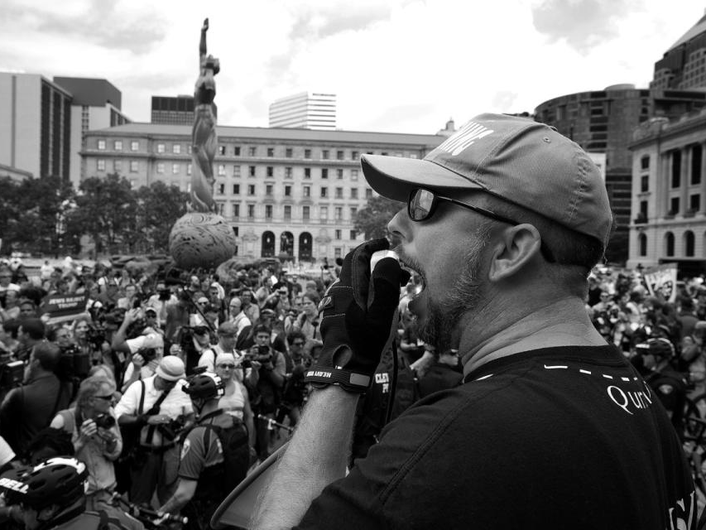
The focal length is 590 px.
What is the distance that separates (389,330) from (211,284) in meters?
13.3

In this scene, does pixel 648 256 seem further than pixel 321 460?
Yes

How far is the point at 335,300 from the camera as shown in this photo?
132 cm

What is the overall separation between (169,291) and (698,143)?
5822 centimetres

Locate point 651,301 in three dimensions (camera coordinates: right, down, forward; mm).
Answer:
(5978, 720, 11785)

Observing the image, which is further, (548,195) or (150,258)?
(150,258)

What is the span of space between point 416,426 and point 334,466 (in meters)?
0.28

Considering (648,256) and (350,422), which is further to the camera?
(648,256)

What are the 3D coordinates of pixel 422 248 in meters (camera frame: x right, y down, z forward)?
(0.14, -0.03, 1.19)

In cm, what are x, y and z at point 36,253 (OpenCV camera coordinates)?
(-2929, -103, 5439)

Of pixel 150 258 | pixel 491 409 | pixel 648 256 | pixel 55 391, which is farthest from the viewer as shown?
pixel 648 256

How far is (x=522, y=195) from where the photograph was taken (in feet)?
3.61

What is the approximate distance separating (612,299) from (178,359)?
12.8 meters

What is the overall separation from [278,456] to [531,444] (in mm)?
668

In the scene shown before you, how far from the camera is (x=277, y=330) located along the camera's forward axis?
8343 millimetres

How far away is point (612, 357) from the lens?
3.60ft

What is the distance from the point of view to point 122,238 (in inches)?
2380

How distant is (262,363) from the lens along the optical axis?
6163 millimetres

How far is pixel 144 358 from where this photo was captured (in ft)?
19.2

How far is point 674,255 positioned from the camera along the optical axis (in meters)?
58.1

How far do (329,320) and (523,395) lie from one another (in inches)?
21.0

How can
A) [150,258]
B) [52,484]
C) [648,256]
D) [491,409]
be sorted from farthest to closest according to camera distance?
[648,256] → [150,258] → [52,484] → [491,409]

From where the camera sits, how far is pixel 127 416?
468 cm
